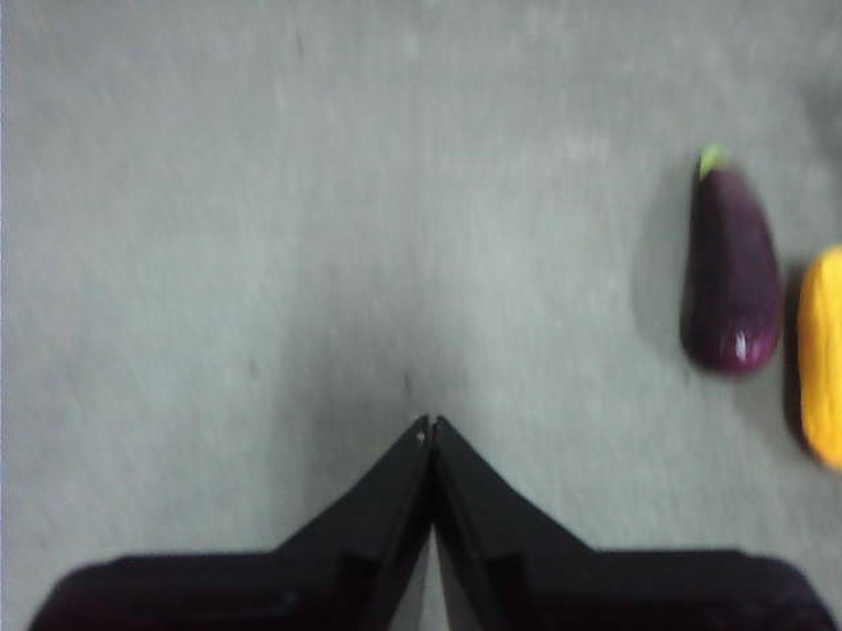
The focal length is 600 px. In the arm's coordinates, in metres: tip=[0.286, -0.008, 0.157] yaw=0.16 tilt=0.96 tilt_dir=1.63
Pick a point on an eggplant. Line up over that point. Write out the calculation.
Eggplant: at (730, 270)
Where the gripper would land: (384, 572)
Offset right in the picture ≈ 0.182 m
Offset up in the picture ≈ 0.152 m
Picture right, in the arm's axes = (cos(yaw), sin(yaw)) = (cos(0.16), sin(0.16)) = (0.987, 0.159)
Picture up, in the arm's axes = (-sin(yaw), cos(yaw)) = (-0.159, 0.987)
Move = offset right × picture right + offset up × picture up = 0.182 × (0.987, 0.159) + 0.152 × (-0.159, 0.987) = (0.155, 0.179) m
New position = tip + move = (0.286, -0.008) + (0.155, 0.179) = (0.441, 0.171) m
Distance to move = √(0.155² + 0.179²) = 0.237 m
Lined up before the move (within 0.02 m)? 0.237 ≥ 0.02, so no
